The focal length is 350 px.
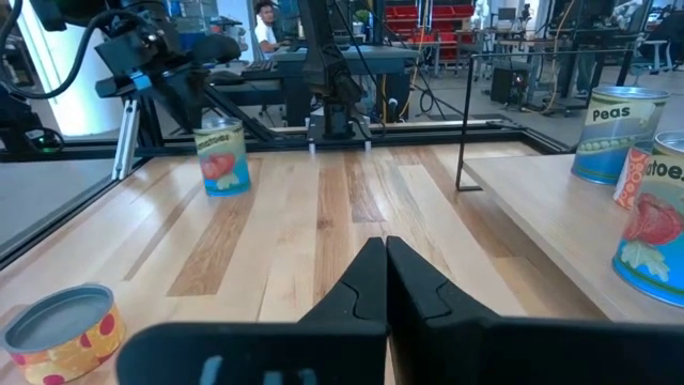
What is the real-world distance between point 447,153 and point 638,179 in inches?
13.00

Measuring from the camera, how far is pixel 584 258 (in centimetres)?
27.7

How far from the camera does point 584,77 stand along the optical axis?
3.81 meters

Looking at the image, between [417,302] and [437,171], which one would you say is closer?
[417,302]

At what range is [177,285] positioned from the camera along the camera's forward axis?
12.89 inches

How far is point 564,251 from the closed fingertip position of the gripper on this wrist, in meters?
0.25

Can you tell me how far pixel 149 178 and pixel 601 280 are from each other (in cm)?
61.5

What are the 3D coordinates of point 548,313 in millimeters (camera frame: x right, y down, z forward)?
(166, 98, 282)

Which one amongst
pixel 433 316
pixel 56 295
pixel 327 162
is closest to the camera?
pixel 433 316

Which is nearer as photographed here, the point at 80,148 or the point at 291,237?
the point at 291,237

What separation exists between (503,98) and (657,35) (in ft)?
5.20

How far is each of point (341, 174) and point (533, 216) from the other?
0.986ft

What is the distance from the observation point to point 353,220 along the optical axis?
1.410 feet

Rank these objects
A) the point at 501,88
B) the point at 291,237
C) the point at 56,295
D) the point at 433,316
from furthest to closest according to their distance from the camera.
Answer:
the point at 501,88 > the point at 291,237 > the point at 56,295 > the point at 433,316

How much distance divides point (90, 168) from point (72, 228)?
240 millimetres

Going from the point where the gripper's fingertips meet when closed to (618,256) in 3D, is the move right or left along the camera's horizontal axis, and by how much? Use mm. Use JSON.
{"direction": "right", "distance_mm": 193}

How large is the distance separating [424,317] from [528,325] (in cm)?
2.9

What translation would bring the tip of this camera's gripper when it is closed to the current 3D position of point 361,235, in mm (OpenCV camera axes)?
(7, 29, 289)

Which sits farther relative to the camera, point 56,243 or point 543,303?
point 56,243

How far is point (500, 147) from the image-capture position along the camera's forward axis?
668 mm

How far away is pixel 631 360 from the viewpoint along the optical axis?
36mm

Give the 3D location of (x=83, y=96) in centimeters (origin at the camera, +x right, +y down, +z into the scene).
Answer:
(-248.3, -91.9, 324.1)

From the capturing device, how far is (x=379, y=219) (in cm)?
43.1

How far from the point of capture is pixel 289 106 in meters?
1.10

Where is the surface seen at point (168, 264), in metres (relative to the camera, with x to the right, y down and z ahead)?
(-0.184, 0.073, 0.356)

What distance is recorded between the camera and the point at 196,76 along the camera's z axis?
43.6 centimetres

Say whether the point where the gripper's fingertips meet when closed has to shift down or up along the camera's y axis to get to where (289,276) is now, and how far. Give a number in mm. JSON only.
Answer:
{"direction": "down", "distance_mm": 61}
